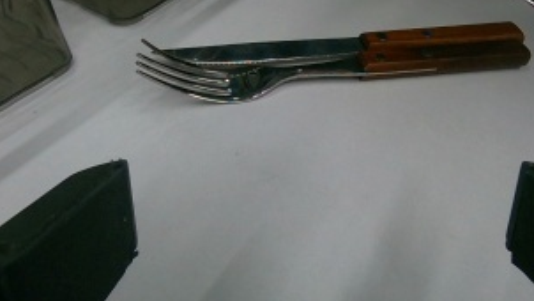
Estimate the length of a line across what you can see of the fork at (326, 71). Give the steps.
Real size ≈ 16.8 cm
Edge pixels: (137, 71), (464, 71)
Size in pixels = 464 - 137 = 327 px
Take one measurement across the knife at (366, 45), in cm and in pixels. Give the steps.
Real size ≈ 18.5 cm
Edge pixels: (180, 61), (522, 32)
Size in pixels = √((522 - 180)² + (61 - 32)²) = 343 px
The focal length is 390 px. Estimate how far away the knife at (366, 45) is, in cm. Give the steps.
Distance = focal length × real size / size in pixels = 390 × 18.5 / 343 = 21.0 cm
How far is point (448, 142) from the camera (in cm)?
17.5
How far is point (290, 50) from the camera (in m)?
0.196
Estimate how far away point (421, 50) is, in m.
0.200
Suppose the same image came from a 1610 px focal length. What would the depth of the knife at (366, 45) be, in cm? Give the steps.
Distance = focal length × real size / size in pixels = 1610 × 18.5 / 343 = 86.8 cm
